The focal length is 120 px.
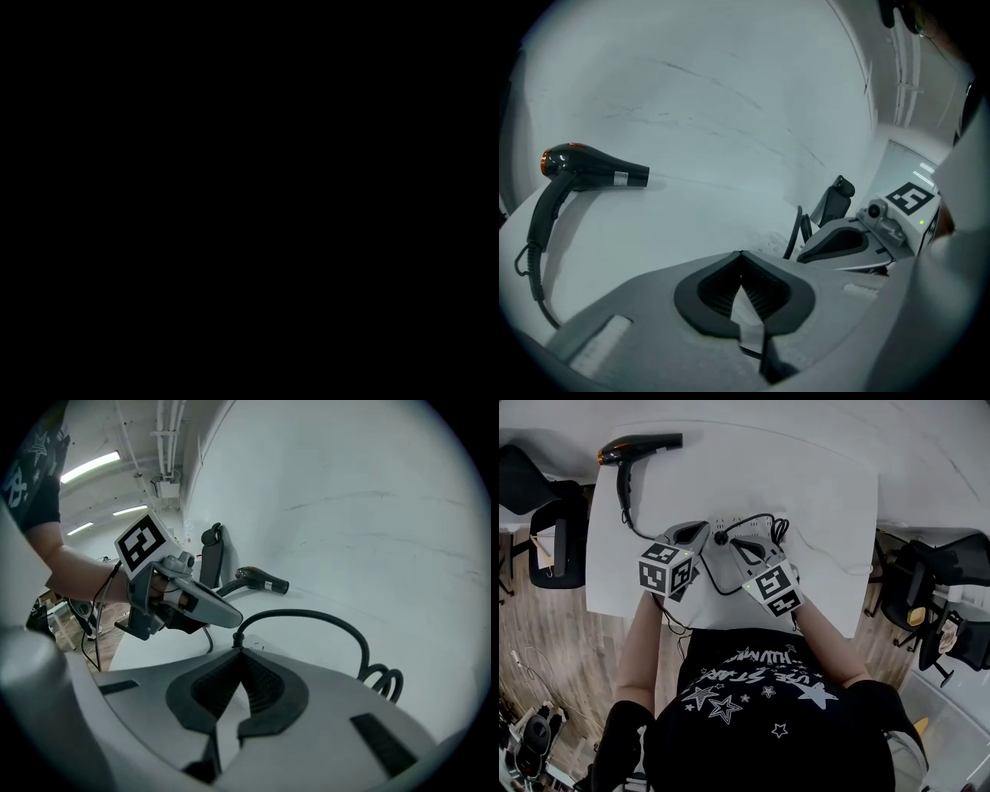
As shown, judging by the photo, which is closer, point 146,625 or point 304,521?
point 146,625

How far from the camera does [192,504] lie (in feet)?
5.971

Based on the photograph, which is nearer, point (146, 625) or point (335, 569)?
point (146, 625)

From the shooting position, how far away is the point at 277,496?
38.3cm

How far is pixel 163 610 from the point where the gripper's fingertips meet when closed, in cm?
12.5

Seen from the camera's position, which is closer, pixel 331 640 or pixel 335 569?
pixel 331 640

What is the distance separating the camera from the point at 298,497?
0.316 meters

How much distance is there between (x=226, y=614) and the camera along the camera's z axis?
0.157 metres

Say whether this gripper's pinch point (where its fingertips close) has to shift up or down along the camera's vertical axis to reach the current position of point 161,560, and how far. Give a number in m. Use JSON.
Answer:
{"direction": "up", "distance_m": 0.093}

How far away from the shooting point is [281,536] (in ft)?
1.448

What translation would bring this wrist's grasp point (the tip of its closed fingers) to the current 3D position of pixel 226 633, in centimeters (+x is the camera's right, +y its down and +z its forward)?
(-3.3, 3.3, 13.7)

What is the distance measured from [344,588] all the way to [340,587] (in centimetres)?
1.5

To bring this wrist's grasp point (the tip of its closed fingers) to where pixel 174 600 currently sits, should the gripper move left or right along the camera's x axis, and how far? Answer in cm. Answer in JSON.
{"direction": "left", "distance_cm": 8.3}

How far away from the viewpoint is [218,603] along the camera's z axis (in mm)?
153

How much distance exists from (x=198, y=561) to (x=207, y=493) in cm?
81.4

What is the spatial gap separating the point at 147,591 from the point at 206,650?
14.8cm

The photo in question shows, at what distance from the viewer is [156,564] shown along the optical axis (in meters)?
0.111

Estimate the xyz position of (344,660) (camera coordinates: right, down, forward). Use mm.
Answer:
(169, 113, 145)

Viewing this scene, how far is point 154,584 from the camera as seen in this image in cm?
12.4

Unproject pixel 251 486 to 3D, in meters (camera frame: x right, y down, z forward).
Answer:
(0.035, -0.564, 0.475)

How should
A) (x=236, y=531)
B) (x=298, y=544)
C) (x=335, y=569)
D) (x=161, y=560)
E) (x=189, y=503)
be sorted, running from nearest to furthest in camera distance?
(x=161, y=560), (x=335, y=569), (x=298, y=544), (x=236, y=531), (x=189, y=503)

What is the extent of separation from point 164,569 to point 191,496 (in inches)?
105.21

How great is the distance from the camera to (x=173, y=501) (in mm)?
3236

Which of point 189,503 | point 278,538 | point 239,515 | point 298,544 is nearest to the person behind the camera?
point 298,544

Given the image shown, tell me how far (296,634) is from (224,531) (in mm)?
971

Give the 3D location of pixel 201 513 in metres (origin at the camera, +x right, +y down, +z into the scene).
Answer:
(-0.633, -1.178, 1.421)

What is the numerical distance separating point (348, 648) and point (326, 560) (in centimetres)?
26.4
